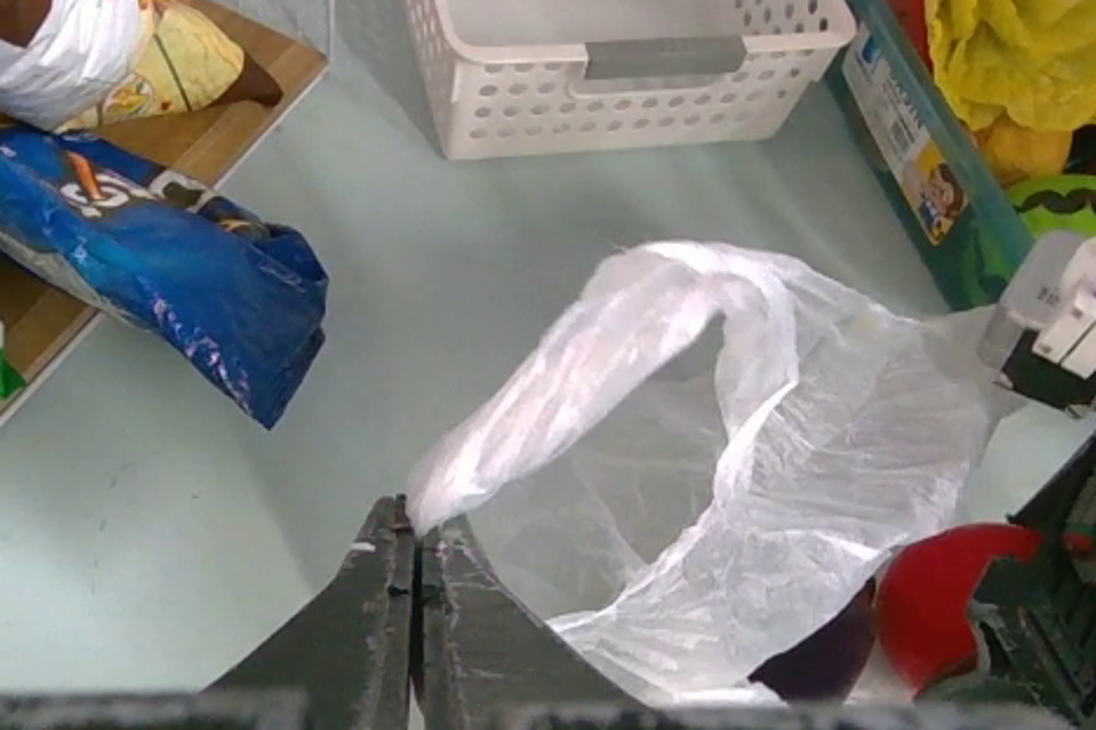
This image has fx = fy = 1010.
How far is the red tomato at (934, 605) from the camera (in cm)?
39.7
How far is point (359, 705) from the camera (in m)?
0.077
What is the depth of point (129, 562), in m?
0.409
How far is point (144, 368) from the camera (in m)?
0.453
